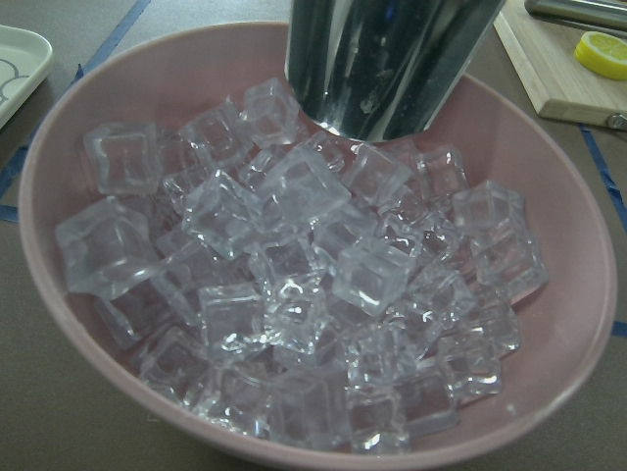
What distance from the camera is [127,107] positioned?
18.7cm

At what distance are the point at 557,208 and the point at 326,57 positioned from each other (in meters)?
0.116

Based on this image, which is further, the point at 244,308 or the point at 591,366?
the point at 244,308

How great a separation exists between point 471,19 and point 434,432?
0.505ft

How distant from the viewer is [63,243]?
0.141 m

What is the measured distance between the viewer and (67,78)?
31.8 centimetres

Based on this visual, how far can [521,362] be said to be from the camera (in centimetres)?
16.8

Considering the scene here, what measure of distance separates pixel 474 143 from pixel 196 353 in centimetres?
16.0

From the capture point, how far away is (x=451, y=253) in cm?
20.2

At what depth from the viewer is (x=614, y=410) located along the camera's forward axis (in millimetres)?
229

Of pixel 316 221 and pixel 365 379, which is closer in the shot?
pixel 365 379

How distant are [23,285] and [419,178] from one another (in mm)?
199

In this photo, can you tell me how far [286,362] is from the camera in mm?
156

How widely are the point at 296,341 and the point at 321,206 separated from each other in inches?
2.36

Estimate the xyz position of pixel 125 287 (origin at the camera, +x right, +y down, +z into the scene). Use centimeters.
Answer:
(-6.1, 1.6, 14.8)

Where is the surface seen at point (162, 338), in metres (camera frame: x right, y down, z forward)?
(-0.051, 0.033, 0.152)

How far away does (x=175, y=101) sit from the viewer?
208mm

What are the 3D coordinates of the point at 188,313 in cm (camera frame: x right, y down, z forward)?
(-4.3, 2.6, 15.6)

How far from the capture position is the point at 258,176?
203 mm

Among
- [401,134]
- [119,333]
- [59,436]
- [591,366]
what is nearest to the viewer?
[591,366]

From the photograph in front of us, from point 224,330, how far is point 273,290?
24 millimetres

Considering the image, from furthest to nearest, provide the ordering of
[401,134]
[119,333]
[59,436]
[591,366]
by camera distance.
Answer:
[401,134] → [59,436] → [119,333] → [591,366]
